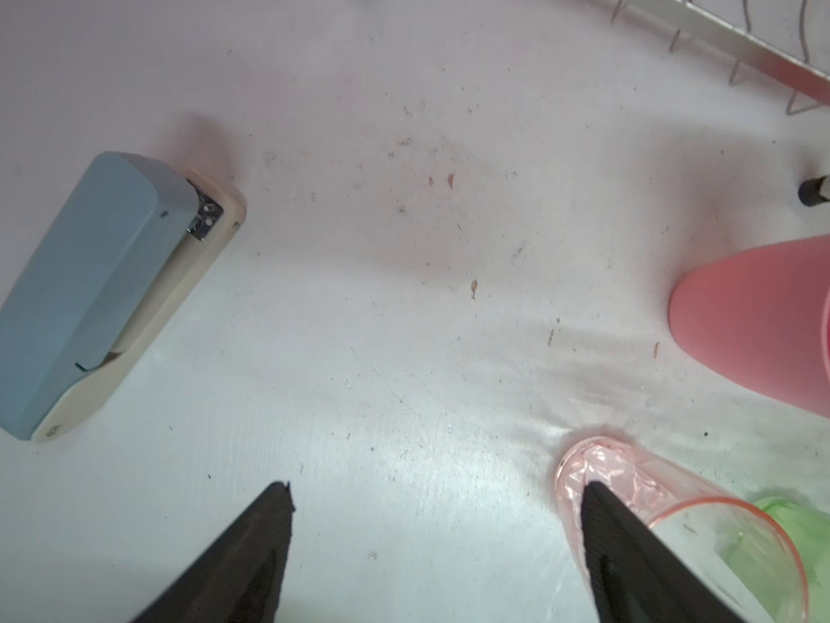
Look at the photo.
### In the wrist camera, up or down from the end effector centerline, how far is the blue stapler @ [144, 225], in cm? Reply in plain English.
I'd say 3.8 cm up.

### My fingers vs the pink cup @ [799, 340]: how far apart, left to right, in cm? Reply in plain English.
About 14.3 cm to the right, I think.

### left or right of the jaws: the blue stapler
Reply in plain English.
Left, as far as I can tell.

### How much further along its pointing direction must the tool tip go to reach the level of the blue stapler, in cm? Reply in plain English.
9.9 cm more.

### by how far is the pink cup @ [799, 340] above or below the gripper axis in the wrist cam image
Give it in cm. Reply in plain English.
0.6 cm up relative to the gripper axis.

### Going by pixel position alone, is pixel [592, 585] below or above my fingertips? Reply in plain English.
Pixel [592, 585] appears below the fingertips in the picture.

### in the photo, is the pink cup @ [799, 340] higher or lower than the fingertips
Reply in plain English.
In the photo, the pink cup @ [799, 340] appears higher than the fingertips.

